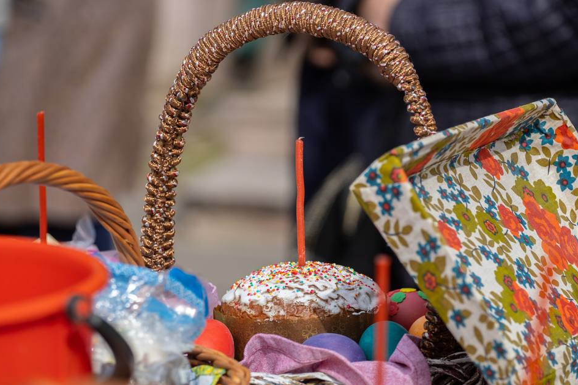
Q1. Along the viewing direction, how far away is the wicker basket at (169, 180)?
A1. The distance from the camera to the wicker basket at (169, 180) comes out to 113.4 cm.

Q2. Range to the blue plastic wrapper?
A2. The distance from the camera to the blue plastic wrapper is 91.6 cm.

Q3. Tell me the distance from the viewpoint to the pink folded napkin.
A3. Seen from the camera, the pink folded napkin lies at a depth of 101.3 cm.

